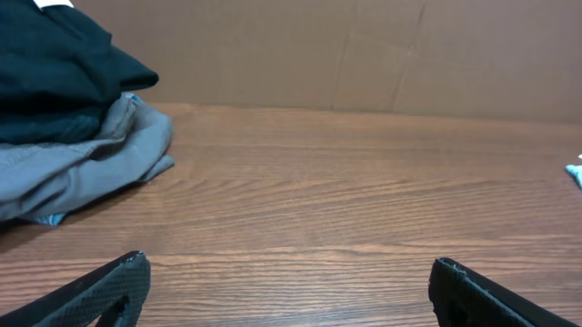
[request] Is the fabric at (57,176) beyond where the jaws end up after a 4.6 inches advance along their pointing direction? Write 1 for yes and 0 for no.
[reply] 1
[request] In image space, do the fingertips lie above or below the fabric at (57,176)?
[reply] In the photo, the fingertips are below the fabric at (57,176).
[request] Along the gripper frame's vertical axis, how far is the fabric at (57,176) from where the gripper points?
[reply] The TCP, moving up or down in the gripper's own frame to center on the fabric at (57,176), needs to go 6.0 centimeters down.
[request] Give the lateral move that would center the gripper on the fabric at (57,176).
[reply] Roughly 22.2 centimeters to the left for the fabric at (57,176).
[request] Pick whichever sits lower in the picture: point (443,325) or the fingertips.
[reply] In the picture, point (443,325) appears lower than the fingertips.
